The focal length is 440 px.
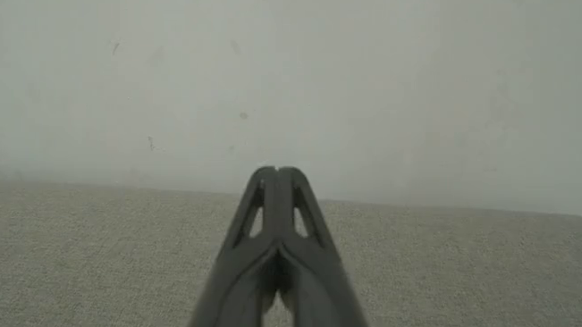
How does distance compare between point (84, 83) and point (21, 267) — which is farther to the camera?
point (84, 83)

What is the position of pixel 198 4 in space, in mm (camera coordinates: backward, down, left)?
(-470, -176, 102)

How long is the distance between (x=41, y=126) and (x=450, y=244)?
52.0 centimetres

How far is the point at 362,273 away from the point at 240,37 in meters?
0.289

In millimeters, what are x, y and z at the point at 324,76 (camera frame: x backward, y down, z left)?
(-505, -102, -38)

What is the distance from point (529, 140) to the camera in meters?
0.531

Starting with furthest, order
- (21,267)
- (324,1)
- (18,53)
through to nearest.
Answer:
(18,53) > (324,1) > (21,267)

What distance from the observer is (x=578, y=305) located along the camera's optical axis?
33.9cm

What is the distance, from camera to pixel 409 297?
33.2cm

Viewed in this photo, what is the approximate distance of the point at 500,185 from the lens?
567mm

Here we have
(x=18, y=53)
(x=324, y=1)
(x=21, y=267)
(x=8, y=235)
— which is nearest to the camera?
(x=21, y=267)

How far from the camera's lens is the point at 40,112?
1.844 feet

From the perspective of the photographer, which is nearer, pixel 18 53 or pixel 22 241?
pixel 22 241

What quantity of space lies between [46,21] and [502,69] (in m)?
0.529

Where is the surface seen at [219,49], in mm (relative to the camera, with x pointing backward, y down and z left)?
(-497, -132, 83)

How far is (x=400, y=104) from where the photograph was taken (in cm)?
51.9

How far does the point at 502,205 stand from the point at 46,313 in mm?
526

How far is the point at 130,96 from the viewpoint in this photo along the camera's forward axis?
0.539 metres

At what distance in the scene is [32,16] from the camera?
49.0 cm

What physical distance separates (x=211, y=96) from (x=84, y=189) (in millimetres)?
178

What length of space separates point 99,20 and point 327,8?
0.262 meters

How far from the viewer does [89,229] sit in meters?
0.389

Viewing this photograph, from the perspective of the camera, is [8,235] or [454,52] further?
[454,52]
